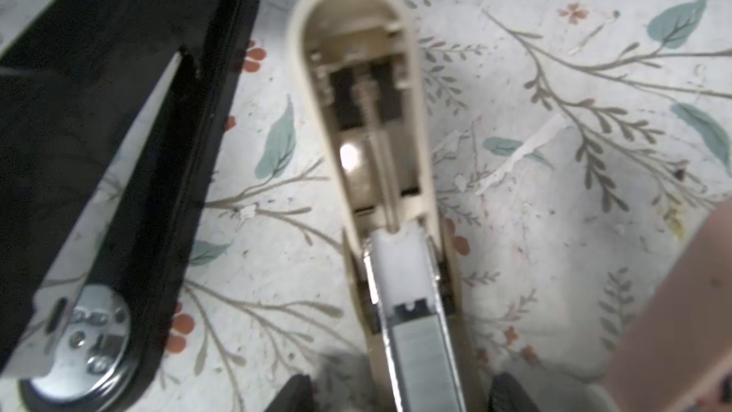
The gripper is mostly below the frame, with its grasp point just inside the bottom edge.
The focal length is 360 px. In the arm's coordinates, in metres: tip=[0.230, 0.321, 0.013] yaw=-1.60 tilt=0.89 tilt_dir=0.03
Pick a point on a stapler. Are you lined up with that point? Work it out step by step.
Stapler: pixel (64, 144)
Where the gripper would land if lowered straight down: (396, 394)
Error right in the image ≈ -0.070 m
Error up in the image ≈ 0.049 m
Image right, in the arm's axes = (cos(yaw), sin(yaw)) = (cos(-1.60), sin(-1.60)) = (-0.029, -1.000)
Image up, in the arm's axes = (-sin(yaw), cos(yaw)) = (1.000, -0.029)
Move = error right * image right + error up * image up = -0.070 * (-0.029, -1.000) + 0.049 * (1.000, -0.029) = (0.051, 0.069) m
New position = tip + move = (0.230, 0.321) + (0.051, 0.069) = (0.281, 0.390) m
Length of the move = sqrt(0.051^2 + 0.069^2) = 0.086 m
Lined up (within 0.02 m)? 0.086 >= 0.02, so no
